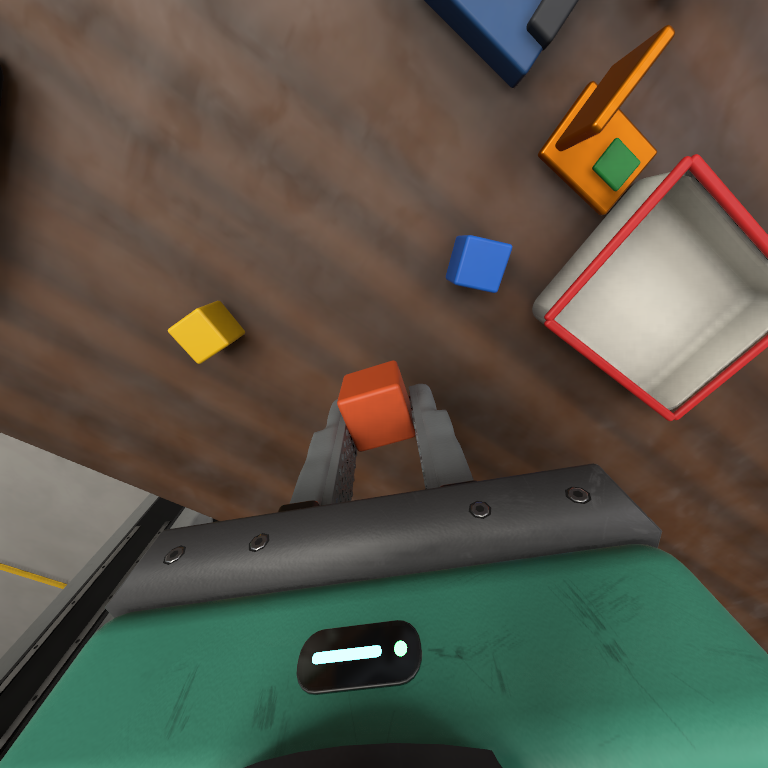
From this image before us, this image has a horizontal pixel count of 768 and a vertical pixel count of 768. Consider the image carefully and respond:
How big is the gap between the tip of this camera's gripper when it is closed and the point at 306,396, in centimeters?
10.6

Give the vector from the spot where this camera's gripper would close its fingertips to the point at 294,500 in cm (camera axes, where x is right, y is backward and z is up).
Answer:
(-2.8, 6.5, -2.5)

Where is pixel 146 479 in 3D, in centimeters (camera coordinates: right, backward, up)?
(-21.8, -28.3, -8.7)

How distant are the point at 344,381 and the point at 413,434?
4.1 cm

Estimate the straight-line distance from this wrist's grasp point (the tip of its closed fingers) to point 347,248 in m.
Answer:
0.112

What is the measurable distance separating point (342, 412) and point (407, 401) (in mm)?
31

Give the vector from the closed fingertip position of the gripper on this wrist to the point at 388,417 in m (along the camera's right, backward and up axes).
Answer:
(0.002, 0.032, -0.002)

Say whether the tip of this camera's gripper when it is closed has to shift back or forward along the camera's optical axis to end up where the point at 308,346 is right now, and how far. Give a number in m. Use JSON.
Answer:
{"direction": "forward", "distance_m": 0.068}

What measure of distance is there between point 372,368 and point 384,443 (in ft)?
0.120

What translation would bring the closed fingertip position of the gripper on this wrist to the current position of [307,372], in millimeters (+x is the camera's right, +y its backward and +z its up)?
(-59, -77, 21)

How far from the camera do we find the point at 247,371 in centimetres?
24.0

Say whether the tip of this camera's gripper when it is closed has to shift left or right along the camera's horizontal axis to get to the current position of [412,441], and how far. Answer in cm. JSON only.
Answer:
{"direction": "right", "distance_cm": 2.5}

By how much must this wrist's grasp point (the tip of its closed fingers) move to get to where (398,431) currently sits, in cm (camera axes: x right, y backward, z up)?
(0.7, 2.9, -0.8)

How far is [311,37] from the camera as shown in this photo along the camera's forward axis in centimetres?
16.2

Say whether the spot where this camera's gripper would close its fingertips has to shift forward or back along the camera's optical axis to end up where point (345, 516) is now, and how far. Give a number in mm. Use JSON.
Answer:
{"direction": "back", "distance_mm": 92}

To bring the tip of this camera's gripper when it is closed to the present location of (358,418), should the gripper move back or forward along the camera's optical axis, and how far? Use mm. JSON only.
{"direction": "back", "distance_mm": 32}

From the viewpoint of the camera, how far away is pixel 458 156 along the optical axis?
7.26 inches

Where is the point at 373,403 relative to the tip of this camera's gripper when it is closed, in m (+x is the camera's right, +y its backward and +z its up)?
(-0.004, 0.035, 0.004)

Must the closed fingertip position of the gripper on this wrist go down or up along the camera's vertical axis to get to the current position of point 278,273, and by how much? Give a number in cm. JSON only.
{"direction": "up", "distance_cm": 8.7}

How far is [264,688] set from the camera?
0.046m
